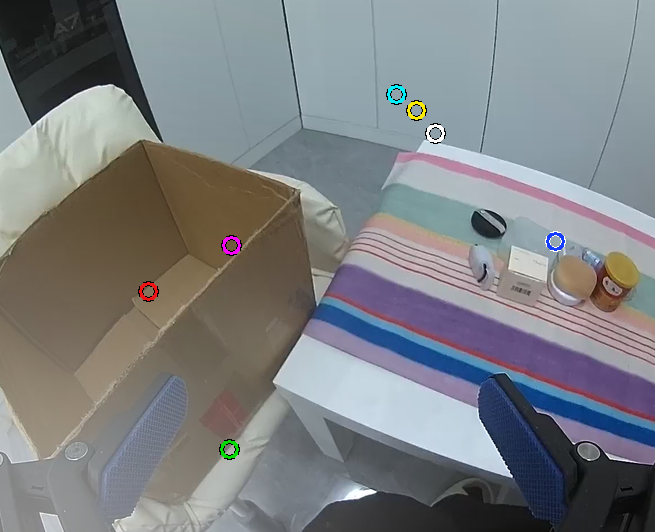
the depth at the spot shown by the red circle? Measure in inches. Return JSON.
{"result_in": 19.4}
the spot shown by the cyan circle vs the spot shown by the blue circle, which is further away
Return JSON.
{"result": "spot shown by the cyan circle"}
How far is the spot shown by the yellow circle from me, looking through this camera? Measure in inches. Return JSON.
{"result_in": 50.7}
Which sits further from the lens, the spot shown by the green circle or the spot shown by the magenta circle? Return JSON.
{"result": "spot shown by the magenta circle"}
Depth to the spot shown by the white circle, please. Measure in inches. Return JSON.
{"result_in": 51.8}
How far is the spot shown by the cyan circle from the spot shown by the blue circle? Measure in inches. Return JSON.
{"result_in": 43.3}
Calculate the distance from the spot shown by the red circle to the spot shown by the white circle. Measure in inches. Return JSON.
{"result_in": 48.9}
